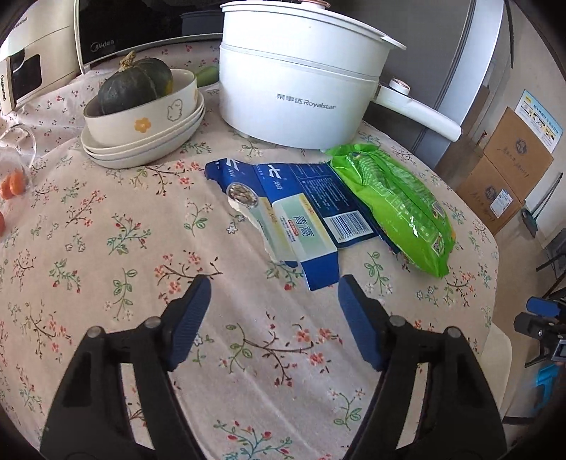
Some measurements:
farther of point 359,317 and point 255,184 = point 255,184
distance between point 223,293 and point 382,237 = 15.9 cm
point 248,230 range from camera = 18.7 cm
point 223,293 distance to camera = 15.1 cm
